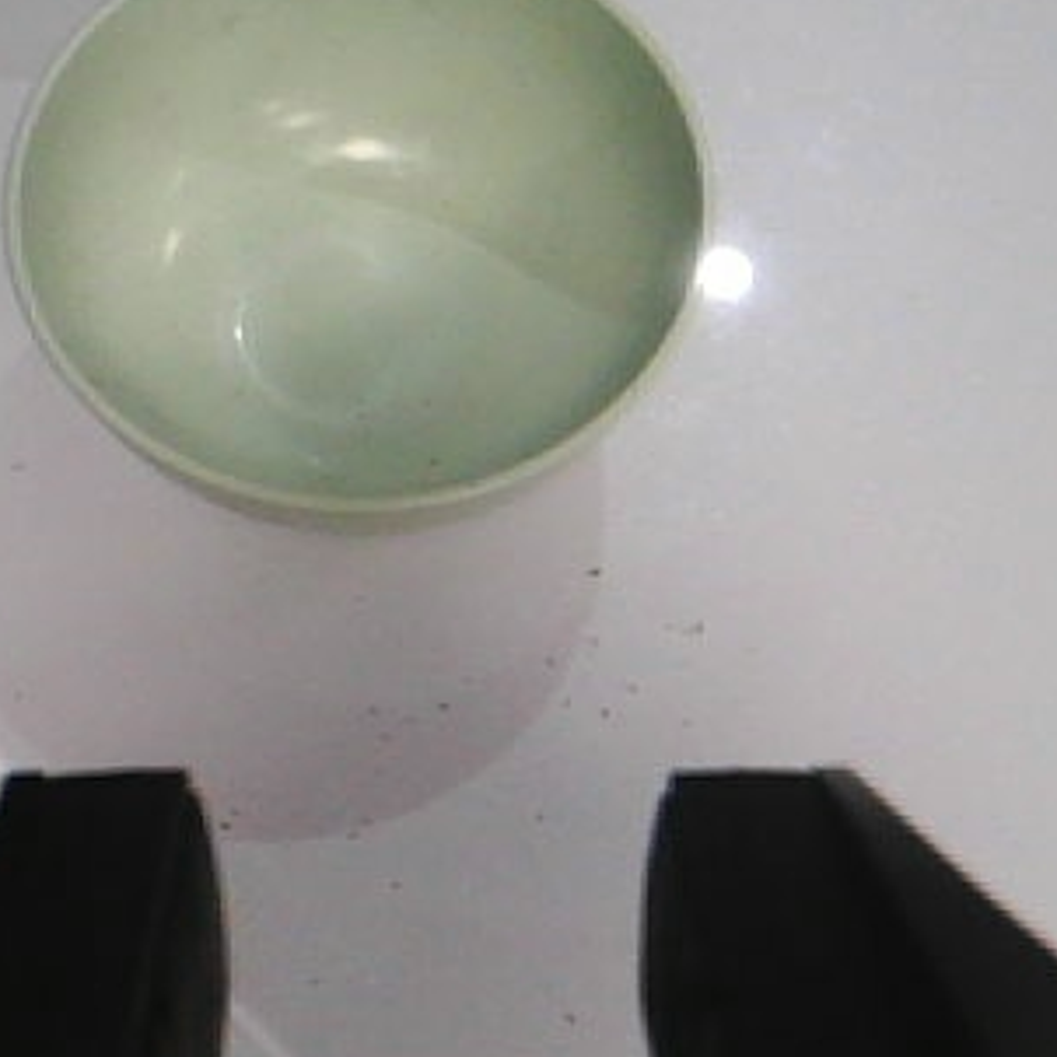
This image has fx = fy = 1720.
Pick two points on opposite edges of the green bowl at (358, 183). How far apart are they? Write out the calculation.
Physical span ≈ 12.8 cm
Edges: (8, 218), (701, 218)
Apparent span = 701 - 8 = 693 px
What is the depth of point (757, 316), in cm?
38.5
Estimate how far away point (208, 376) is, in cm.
35.7
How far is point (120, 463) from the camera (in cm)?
36.7
